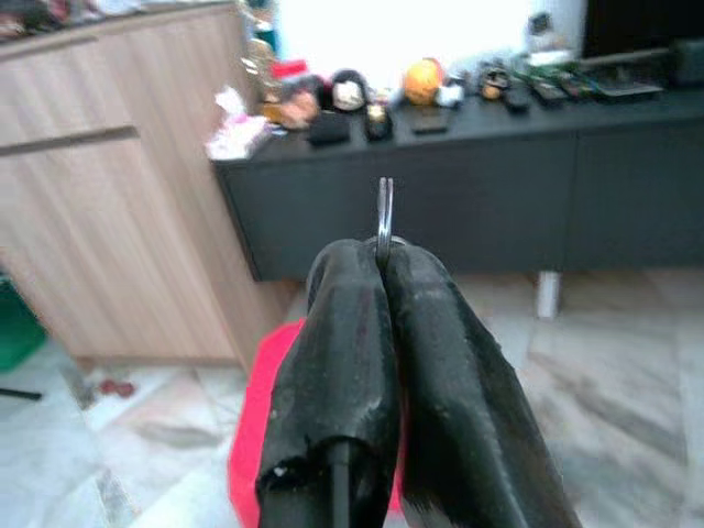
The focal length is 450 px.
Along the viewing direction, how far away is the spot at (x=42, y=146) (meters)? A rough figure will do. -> It's about 0.87 m away.
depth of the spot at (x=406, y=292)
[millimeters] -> Close to 73 mm.
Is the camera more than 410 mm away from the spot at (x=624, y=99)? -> Yes.
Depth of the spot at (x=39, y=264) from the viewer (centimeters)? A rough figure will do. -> Around 107 cm.
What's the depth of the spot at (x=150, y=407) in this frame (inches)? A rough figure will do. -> It's 46 in away.
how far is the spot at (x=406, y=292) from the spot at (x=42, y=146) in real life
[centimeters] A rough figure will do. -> approx 104 cm
